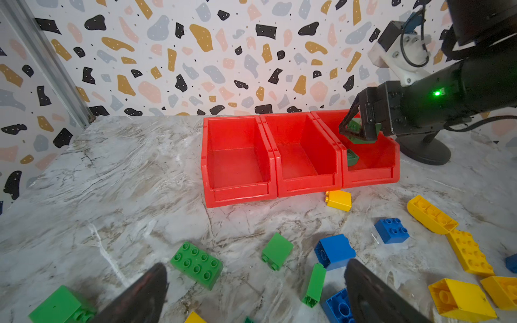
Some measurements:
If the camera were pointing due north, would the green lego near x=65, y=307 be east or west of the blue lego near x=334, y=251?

west

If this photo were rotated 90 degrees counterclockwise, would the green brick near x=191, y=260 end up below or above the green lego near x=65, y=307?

above

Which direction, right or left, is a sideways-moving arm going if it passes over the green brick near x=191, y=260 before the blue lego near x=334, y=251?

right

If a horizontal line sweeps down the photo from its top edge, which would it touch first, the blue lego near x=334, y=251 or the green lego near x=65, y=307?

the blue lego

